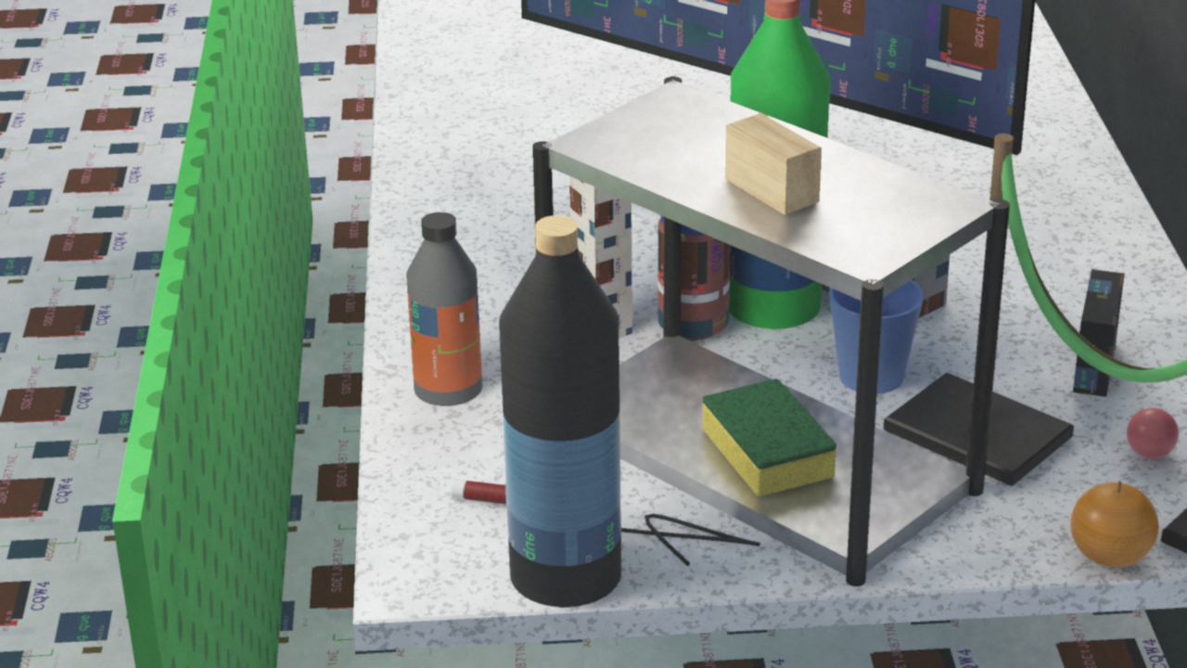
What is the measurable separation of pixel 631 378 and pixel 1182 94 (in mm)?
817

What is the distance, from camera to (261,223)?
2.71 metres

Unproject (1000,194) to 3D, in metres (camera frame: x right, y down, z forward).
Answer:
(0.323, -0.111, 1.821)

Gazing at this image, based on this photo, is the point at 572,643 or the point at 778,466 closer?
the point at 778,466

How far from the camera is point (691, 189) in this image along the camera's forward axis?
176.8 centimetres

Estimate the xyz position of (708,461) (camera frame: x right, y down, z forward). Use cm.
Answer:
(9.5, 10.5, 189.4)

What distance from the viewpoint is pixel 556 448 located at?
5.524ft

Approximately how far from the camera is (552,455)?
1.69 meters

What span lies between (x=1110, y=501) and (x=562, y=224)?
486 millimetres

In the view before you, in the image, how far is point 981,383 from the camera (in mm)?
1819

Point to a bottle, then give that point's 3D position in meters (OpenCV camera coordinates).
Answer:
[443,316], at (-0.128, -0.015, 1.953)

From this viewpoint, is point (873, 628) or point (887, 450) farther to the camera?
point (873, 628)

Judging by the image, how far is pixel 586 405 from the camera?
166.9cm

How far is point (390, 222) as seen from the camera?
2.28 metres

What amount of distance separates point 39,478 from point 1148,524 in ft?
5.46

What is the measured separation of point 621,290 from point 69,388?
1322mm

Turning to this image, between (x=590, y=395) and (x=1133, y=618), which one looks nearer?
(x=590, y=395)

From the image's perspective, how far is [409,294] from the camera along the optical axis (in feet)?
6.44
